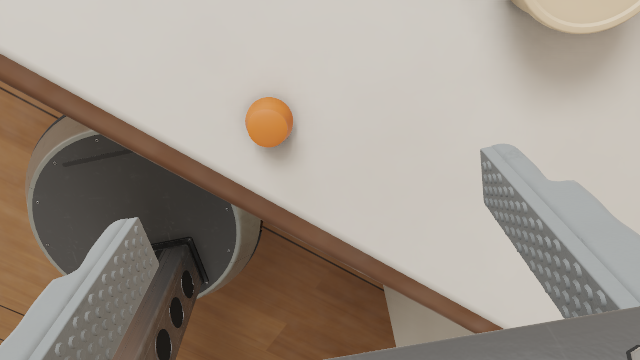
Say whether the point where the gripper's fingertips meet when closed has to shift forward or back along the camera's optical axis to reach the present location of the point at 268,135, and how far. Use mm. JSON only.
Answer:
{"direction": "forward", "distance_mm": 242}

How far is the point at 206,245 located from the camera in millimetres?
1088

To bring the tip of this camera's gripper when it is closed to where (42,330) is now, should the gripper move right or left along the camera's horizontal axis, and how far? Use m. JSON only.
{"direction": "left", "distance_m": 0.060}

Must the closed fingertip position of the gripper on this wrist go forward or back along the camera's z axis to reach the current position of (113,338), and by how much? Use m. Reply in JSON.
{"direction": "back", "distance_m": 0.029}

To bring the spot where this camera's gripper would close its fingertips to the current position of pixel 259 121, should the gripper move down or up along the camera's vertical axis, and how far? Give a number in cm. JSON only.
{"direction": "up", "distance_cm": 5.9}

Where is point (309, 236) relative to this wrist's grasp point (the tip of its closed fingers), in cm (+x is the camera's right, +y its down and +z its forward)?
(-0.8, 4.8, 32.2)

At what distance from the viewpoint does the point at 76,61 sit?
0.391 m

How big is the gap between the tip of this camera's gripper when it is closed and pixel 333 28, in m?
0.267

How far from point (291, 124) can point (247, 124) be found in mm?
38

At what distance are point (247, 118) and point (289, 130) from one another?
3.8cm

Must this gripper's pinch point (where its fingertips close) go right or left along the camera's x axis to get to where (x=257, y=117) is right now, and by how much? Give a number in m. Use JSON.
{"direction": "left", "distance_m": 0.049}

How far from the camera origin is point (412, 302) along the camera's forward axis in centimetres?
122.1

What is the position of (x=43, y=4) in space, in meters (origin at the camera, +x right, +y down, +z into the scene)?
(-0.221, -0.140, 0.372)

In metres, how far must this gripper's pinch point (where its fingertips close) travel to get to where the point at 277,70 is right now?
0.267

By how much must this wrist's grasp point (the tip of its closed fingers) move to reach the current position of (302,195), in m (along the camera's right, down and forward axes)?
(-0.014, 0.005, 0.296)

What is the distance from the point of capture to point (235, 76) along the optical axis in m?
0.399

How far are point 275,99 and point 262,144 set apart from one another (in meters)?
0.041

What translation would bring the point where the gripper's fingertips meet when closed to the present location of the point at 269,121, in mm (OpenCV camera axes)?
(-39, -59, 237)

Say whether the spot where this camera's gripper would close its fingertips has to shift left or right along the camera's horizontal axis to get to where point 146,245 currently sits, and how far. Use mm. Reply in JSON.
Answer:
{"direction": "left", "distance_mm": 54}

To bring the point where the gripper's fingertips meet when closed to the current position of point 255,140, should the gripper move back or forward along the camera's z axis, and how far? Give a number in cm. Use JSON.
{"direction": "forward", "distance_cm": 24.5}
